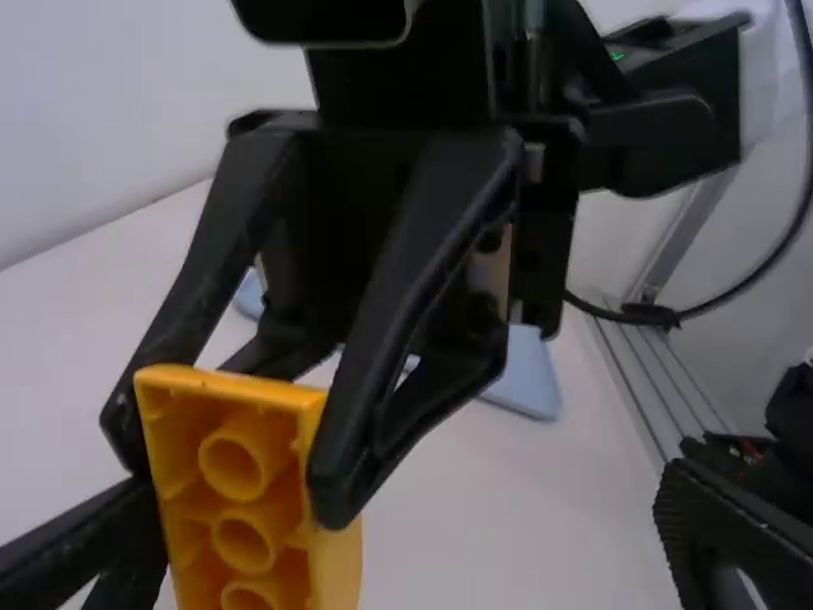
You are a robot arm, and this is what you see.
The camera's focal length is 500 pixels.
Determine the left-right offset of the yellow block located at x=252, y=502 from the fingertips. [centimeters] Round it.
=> Left by 3 cm.
